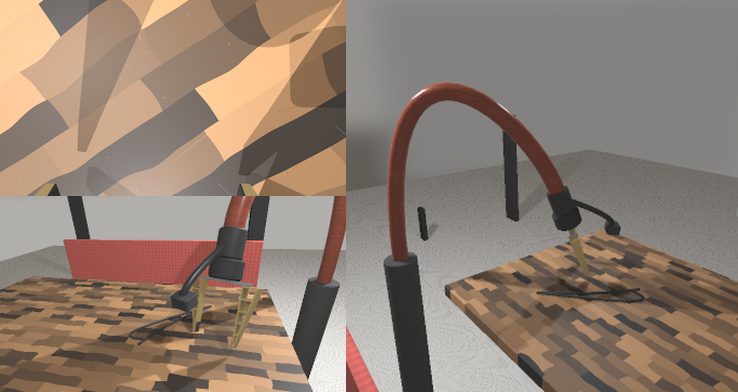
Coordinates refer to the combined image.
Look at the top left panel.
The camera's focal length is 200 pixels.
What's the depth of the spot at pixel (227, 119) in this frame? [centimetres] No need to be exact. Write numbers in words. Eleven centimetres
Along the viewing direction, how far away is the spot at pixel (177, 77)? [centimetres] No need to be exact. Write numbers in words. Eleven centimetres
Tell me the distance from the viewpoint to the spot at pixel (206, 105). [centimetres] No need to be exact. Write numbers in words. Eleven centimetres
What's the range from the camera to the spot at pixel (179, 163)? [centimetres] No need to be exact. Write numbers in words. Twelve centimetres
Can you estimate how far the spot at pixel (322, 107) is from the spot at pixel (177, 77)? [centimetres] No need to be exact. Write numbers in words. Eight centimetres
